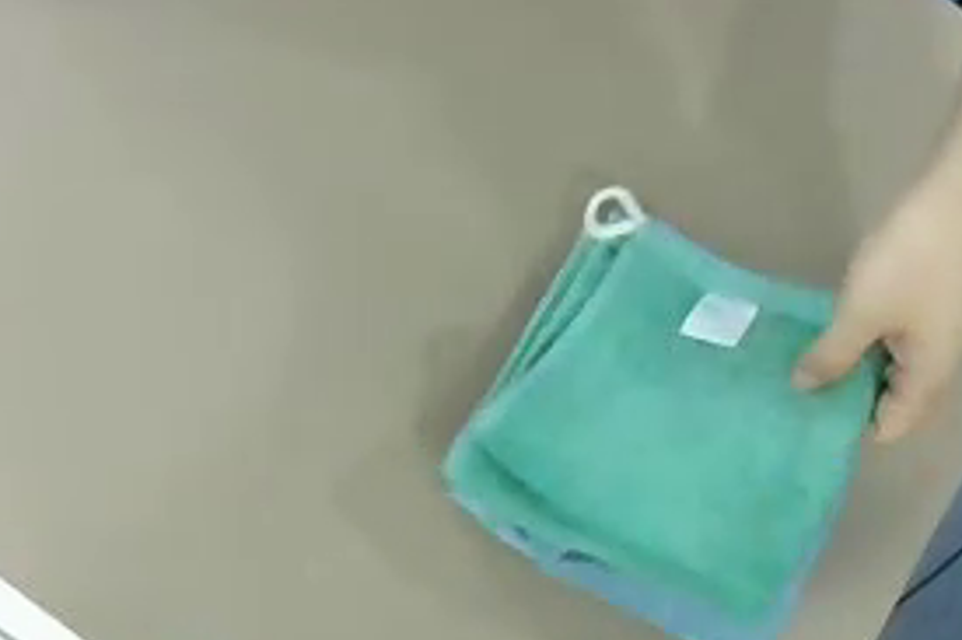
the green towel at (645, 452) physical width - 18cm
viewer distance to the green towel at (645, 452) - 60cm
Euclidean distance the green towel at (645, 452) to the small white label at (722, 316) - 8cm
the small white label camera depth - 63cm
